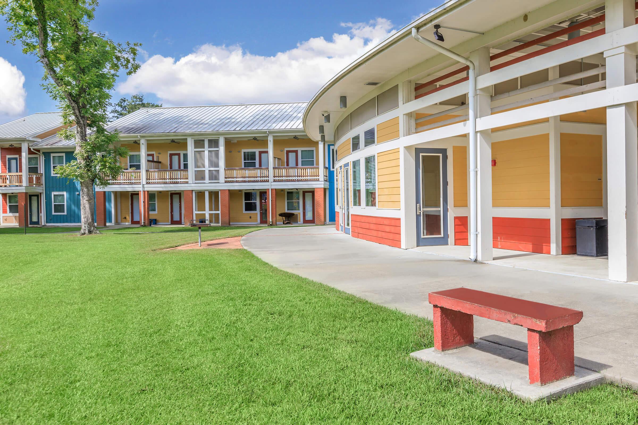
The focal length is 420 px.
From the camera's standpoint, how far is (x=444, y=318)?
3.56 meters

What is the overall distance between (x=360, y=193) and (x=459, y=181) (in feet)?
12.7

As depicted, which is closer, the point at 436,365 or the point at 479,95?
the point at 436,365

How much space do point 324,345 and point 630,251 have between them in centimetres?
498

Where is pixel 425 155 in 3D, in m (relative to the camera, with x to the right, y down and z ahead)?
(2.73, -1.45, 10.82)

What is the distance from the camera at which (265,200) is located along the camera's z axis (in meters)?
27.3

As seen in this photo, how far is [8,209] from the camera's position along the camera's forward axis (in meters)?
29.8

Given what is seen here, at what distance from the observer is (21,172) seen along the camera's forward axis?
29.3 meters

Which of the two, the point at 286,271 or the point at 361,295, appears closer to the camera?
the point at 361,295

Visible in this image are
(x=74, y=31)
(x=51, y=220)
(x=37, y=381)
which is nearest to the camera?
(x=37, y=381)

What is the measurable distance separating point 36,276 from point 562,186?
1089 centimetres

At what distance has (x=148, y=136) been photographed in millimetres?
26391

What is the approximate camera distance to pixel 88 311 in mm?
5273

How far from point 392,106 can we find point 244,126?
661 inches

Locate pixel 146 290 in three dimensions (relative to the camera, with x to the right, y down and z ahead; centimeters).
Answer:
(-264, 119, 646)

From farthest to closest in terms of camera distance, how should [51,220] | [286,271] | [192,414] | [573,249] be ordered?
[51,220] → [573,249] → [286,271] → [192,414]

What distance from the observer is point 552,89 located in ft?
30.3

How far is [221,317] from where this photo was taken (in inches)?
189

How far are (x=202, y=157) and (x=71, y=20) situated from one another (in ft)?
33.3

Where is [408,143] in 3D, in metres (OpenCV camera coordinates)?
(2.21, -1.69, 10.35)

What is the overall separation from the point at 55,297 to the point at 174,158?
2386 centimetres

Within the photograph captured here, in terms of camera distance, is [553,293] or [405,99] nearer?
[553,293]

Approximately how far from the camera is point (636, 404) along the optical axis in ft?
8.61
